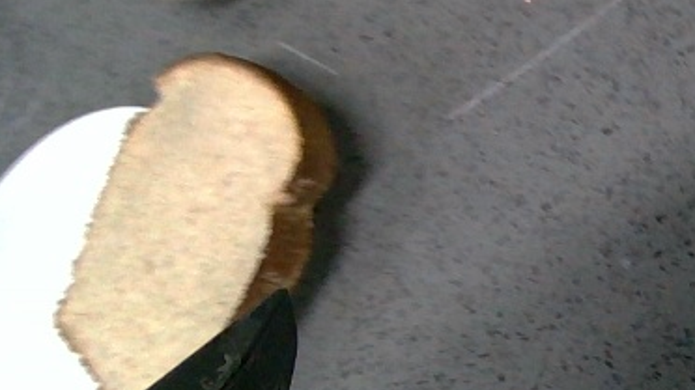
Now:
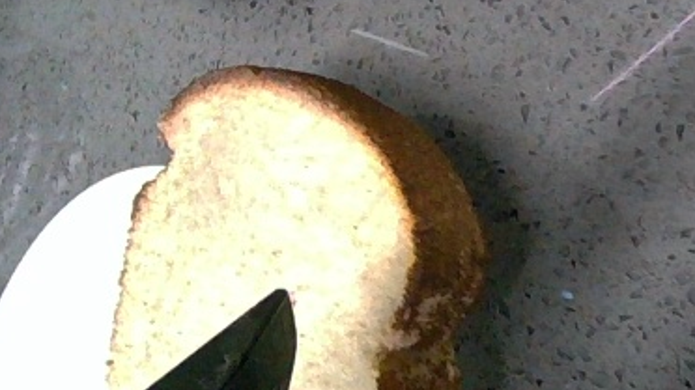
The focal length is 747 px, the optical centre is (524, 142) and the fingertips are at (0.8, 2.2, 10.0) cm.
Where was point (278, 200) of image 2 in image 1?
[224, 128]
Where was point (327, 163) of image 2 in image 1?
[258, 110]
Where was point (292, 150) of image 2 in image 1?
[238, 101]
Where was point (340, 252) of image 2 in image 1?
[258, 156]
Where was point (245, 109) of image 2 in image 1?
[212, 77]
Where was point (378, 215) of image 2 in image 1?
[283, 138]
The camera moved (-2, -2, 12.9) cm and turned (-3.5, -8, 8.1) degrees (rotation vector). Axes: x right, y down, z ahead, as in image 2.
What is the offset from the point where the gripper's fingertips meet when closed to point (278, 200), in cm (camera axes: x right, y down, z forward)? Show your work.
Match in image 1: (224, 128)
Lens distortion: small
Without the rotation = (224, 128) rotated by (3.5, 8, -8.1) degrees = (337, 117)
Disparity in y = 117 - 200 = -83 px
Pixels from centre = 117 - 142 = -25 px
Depth = (focal length * move down - pixels from centre * move ahead) / disparity = (747 * (-2) - (-25) * 12.9) / (-83) = (-1494 - (-322.5)) / (-83) = -1171.5 / (-83) = 14.1 cm
Right of the camera = (x - centre x) * depth / focal length = (278 - 524) * 14.1 / 747 = -4.6 cm
Down from the camera = (y - centre y) * depth / focal length = (200 - 142) * 14.1 / 747 = 1.1 cm
From the fingertips = (right, down, depth) - fingertips = (-4.6, 1.1, 14.1) - (0.8, 2.2, 10.0) = (-5.4, -1.1, 4.1) cm
Between the fingers? no
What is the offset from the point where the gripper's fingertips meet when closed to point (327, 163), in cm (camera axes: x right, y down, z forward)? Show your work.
Match in image 1: (258, 110)
Lens distortion: small
Without the rotation = (258, 110) rotated by (3.5, 8, -8.1) degrees = (365, 96)
Disparity in y = 96 - 163 = -67 px
Pixels from centre = 96 - 142 = -46 px
Depth = (focal length * move down - pixels from centre * move ahead) / disparity = (747 * (-2) - (-46) * 12.9) / (-67) = (-1494 - (-593.4)) / (-67) = -900.6 / (-67) = 13.4 cm
Right of the camera = (x - centre x) * depth / focal length = (327 - 524) * 13.4 / 747 = -3.5 cm
Down from the camera = (y - centre y) * depth / focal length = (163 - 142) * 13.4 / 747 = 0.4 cm
From the fingertips = (right, down, depth) - fingertips = (-3.5, 0.4, 13.4) - (0.8, 2.2, 10.0) = (-4.3, -1.8, 3.4) cm
Between the fingers? no
